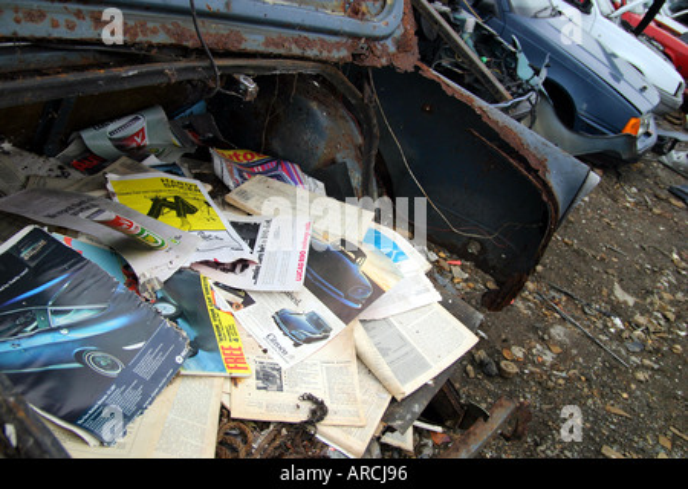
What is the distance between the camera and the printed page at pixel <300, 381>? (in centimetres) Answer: 95.4 centimetres
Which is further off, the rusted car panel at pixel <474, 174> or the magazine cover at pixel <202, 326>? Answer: the rusted car panel
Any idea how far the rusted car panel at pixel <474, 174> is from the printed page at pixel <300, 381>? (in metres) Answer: 0.663 metres
